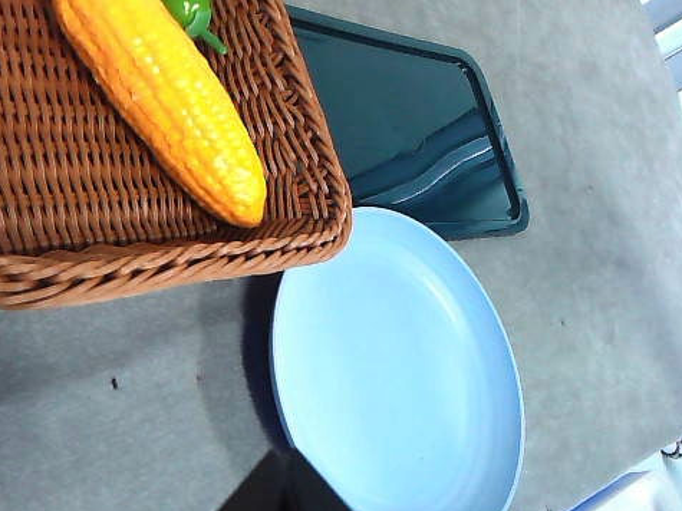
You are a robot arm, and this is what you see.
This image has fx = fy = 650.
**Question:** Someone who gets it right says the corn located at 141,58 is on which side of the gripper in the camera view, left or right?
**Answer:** Left

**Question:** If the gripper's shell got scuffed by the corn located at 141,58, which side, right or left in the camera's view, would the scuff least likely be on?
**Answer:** Right

